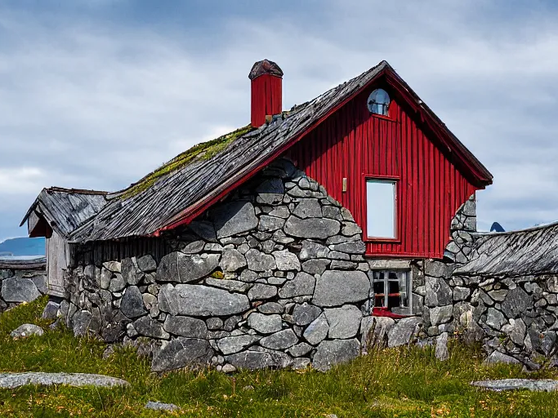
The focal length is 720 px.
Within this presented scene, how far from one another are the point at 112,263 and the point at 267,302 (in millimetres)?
4082

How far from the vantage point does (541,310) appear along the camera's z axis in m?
13.7

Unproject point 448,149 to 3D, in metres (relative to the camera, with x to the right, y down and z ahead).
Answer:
(3.82, -1.34, 16.33)

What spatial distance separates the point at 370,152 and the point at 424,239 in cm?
230

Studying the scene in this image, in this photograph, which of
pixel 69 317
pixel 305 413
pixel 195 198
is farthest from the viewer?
pixel 69 317

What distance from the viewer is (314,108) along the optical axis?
51.6 feet

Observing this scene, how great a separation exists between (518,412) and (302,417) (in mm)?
3106

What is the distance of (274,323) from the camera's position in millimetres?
13680

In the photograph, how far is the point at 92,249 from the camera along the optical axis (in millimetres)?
17307

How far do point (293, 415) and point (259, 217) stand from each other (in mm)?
4537

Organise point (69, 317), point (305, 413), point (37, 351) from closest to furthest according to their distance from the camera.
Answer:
point (305, 413) < point (37, 351) < point (69, 317)

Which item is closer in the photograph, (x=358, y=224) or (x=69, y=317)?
(x=358, y=224)

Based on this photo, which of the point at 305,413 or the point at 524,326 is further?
the point at 524,326

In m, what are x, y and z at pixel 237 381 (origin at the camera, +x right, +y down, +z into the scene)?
(-0.72, 2.99, 12.45)

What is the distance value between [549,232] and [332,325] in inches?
196

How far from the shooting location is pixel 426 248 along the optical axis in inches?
629

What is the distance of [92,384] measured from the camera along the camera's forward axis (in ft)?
37.4

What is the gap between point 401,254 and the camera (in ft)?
51.2

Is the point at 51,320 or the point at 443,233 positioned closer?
the point at 443,233

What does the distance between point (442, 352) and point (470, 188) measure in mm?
3988

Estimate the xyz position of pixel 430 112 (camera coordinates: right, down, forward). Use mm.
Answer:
(3324, -2119, 15799)

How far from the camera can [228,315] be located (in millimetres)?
13318

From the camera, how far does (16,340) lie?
55.9 feet
